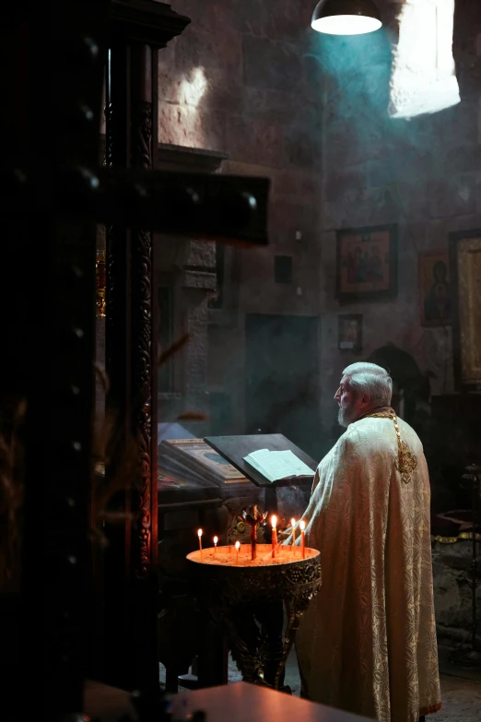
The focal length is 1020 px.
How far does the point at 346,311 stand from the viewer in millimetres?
11547

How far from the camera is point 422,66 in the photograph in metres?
10.7

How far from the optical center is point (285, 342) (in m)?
11.6

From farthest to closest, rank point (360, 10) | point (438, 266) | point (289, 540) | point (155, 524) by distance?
point (438, 266) > point (360, 10) > point (289, 540) > point (155, 524)

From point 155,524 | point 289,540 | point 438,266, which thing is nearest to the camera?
point 155,524

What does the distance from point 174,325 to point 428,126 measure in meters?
3.50

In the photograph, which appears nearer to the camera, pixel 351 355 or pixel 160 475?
pixel 160 475

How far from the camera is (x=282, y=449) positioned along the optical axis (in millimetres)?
5586

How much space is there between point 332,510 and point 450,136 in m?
6.46

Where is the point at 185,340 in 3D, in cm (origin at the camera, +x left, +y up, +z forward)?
(8, 3, 143)

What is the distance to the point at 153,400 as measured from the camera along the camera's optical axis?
3164 millimetres

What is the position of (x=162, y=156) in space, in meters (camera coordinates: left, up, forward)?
(0.69, 1.82, 9.10)

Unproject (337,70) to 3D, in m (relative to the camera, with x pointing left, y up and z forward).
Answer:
(-1.11, 3.32, 11.70)

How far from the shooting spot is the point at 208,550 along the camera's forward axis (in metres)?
4.36

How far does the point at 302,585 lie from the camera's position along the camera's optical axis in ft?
13.1

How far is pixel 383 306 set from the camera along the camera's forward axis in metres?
11.1

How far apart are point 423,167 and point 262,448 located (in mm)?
6017

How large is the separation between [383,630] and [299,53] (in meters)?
8.49

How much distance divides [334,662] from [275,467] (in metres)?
0.98

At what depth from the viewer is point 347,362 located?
11445 millimetres

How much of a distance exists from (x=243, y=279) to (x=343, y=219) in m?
1.44

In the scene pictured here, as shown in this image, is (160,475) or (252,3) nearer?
(160,475)

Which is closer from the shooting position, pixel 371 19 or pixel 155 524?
pixel 155 524
